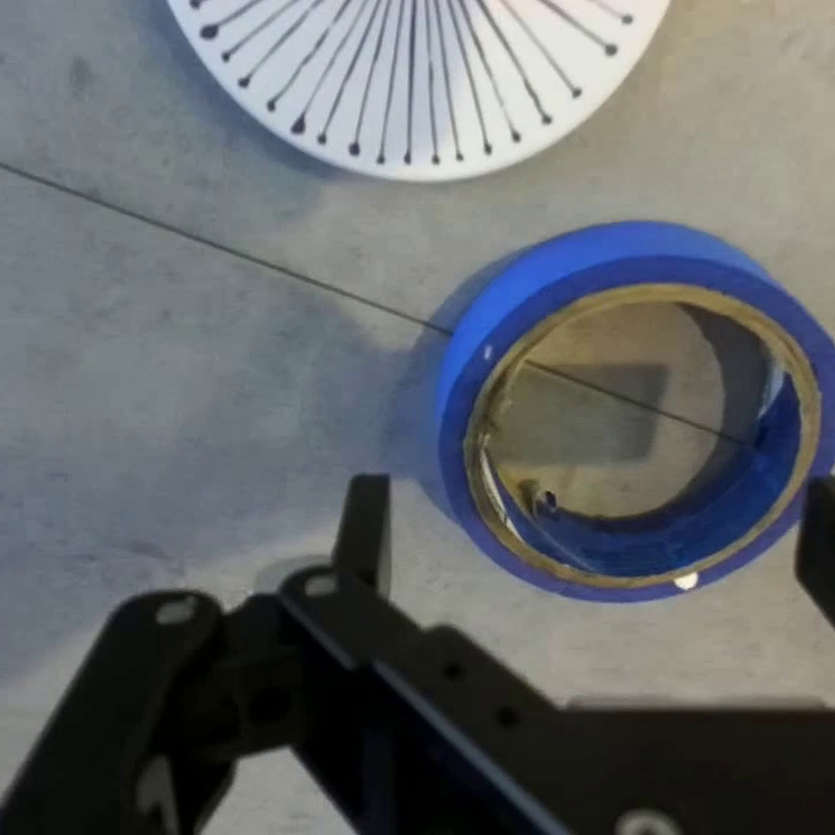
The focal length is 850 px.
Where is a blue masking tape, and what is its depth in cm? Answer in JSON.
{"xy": [638, 558], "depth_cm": 22.9}
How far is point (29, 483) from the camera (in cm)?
23.3
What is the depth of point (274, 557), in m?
0.248
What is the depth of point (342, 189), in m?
0.195
